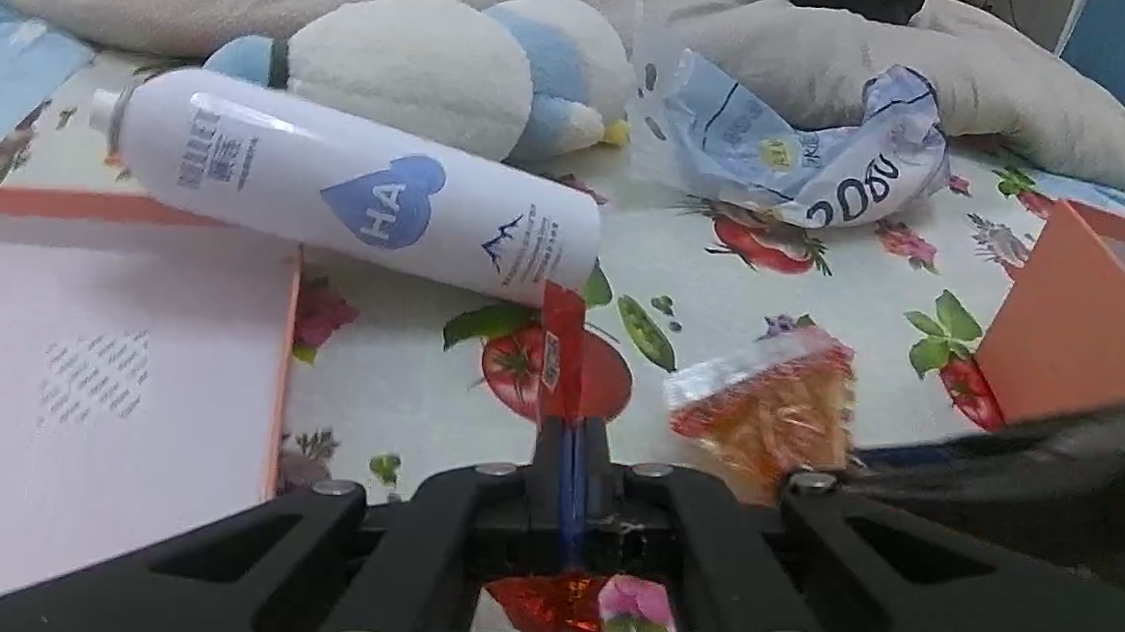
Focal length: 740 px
Operator: Would pushing the white bottle at (212,144) toward the plush toy at (528,79) send it rightward in this image?
Robot: yes
Operator: To carry something from the plush toy at (528,79) over to the white bottle at (212,144), which direction in the camera image does the arm travel, left or right?
Robot: left
Operator: If a photographer sorted just the plush toy at (528,79) and the white bottle at (212,144) into near and far layers, would the white bottle at (212,144) go in the foreground or the background?
Robot: the foreground
